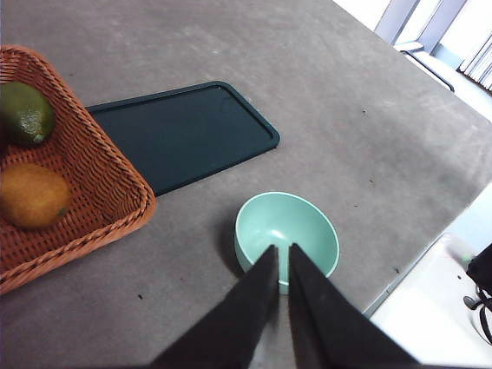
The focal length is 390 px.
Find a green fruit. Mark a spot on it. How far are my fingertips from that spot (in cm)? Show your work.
Where the fingertips would meet: pixel (287, 255), depth ≈ 12.3 cm
Green fruit: pixel (28, 117), depth ≈ 41.1 cm
Ahead = object depth - fingertip depth = 41.1 - 12.3 = 28.8 cm
Right of the fingertips ≈ -26.6 cm
Down from the fingertips ≈ -7.5 cm
Straight-line distance = √(ahead² + right² + down²) = √(28.8² + (-26.6)² + (-7.5)²) = 39.9 cm
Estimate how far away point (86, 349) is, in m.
0.34
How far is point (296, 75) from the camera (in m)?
0.79
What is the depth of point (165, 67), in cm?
65.2
